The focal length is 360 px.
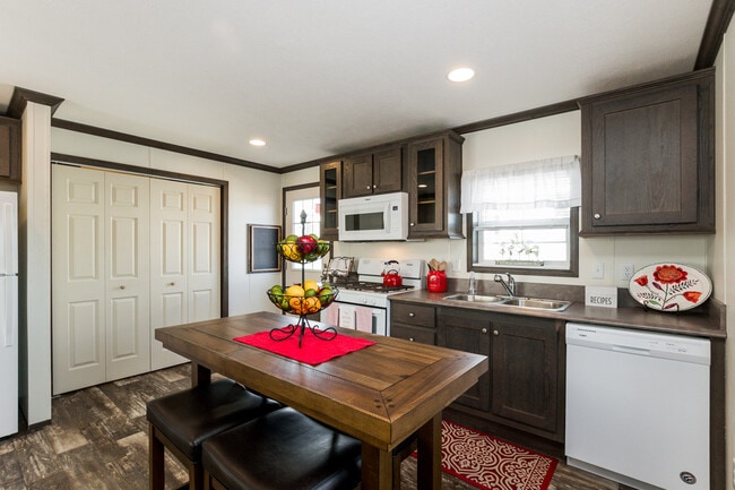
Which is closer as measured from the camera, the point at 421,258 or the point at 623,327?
the point at 623,327

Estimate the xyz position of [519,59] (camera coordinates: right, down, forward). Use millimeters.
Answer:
(881, -1075, 2094)

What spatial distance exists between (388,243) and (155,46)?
2590 millimetres

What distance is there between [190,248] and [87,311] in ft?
3.61

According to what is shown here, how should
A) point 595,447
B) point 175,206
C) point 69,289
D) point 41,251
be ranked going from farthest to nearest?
point 175,206 > point 69,289 > point 41,251 > point 595,447

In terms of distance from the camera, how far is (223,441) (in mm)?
1354

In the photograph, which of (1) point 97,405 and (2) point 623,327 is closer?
(2) point 623,327

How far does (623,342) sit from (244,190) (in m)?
4.11

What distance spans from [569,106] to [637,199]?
0.90m

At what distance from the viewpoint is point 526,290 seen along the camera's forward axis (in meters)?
2.92

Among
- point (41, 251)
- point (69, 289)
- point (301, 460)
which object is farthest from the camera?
point (69, 289)

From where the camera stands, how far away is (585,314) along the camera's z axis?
2.22 metres

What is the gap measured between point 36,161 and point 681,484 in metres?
4.47

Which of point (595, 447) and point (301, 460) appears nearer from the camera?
point (301, 460)

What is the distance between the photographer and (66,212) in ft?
10.5

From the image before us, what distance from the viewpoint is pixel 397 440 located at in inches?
34.7

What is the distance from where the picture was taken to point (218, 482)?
1.31 meters

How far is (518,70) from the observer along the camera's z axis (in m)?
2.22

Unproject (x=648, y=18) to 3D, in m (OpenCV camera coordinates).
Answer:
(1.34, -1.08, 1.72)

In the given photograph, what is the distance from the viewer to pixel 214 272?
428 cm

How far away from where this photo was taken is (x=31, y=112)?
2.59 metres

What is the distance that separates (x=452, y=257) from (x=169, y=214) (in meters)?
3.00

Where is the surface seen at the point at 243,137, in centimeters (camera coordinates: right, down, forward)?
(-123, -107, 360)
